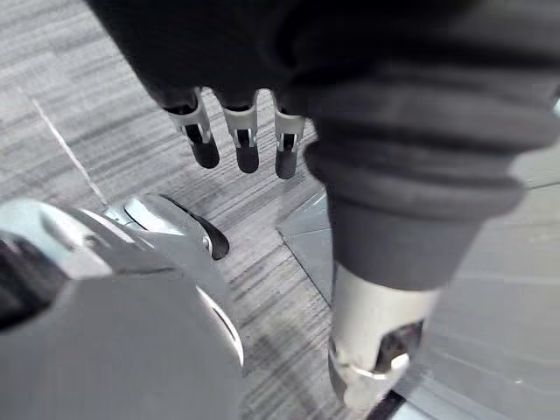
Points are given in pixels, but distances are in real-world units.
1. distance from the spot at pixel column 304, row 345 to the spot at pixel column 33, row 99? Tell me briefly.
0.736 meters
2. Tell me how far into the scene the spot at pixel column 244, row 341 sits, measured from the camera. Tell me briefly.
Depth: 0.569 meters.
3. what's the real distance the spot at pixel column 375, row 326 to the spot at pixel column 244, row 341
Tell me briefly.
Looks like 0.554 meters.
4. In this picture, how far from the camera is the spot at pixel column 375, row 326? Tell me briefly.
Estimated at 0.079 meters.
5. Camera distance of the spot at pixel column 33, row 99? Answer in a sentence.
It's about 0.487 meters away.
